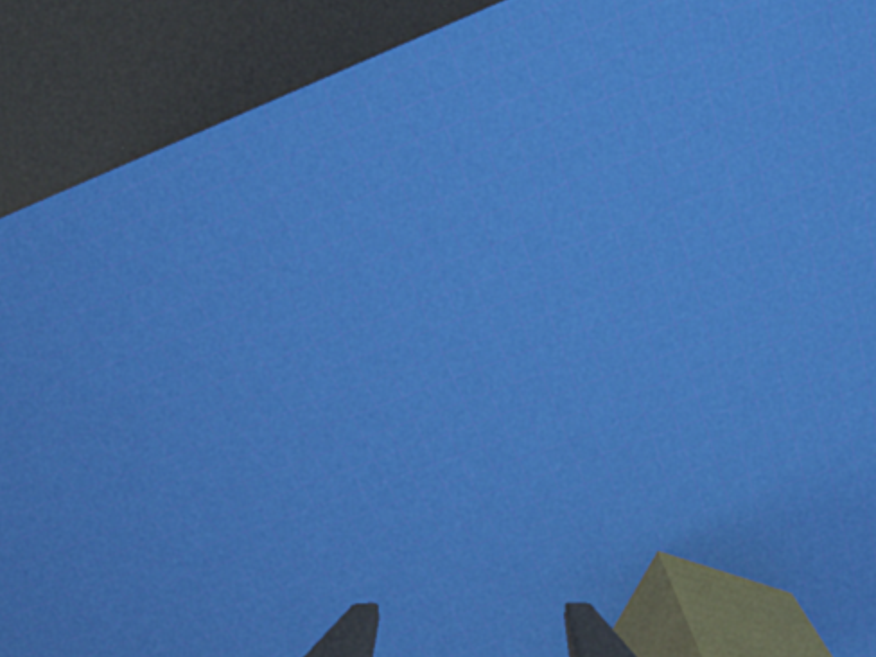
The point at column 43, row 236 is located 7 in from the end effector's fingertips.
